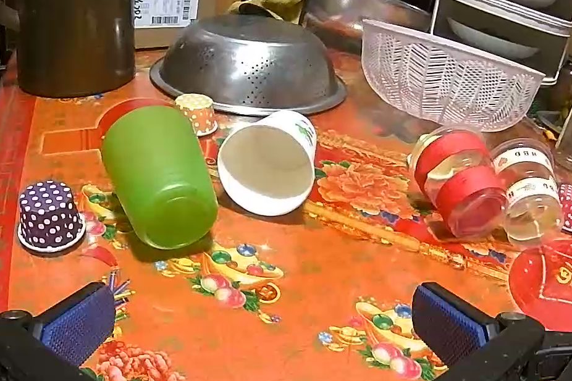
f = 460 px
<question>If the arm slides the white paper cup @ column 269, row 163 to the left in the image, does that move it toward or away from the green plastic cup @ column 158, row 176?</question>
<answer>Toward.</answer>
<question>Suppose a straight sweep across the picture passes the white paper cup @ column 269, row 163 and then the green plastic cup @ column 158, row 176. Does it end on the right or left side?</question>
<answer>Left.</answer>
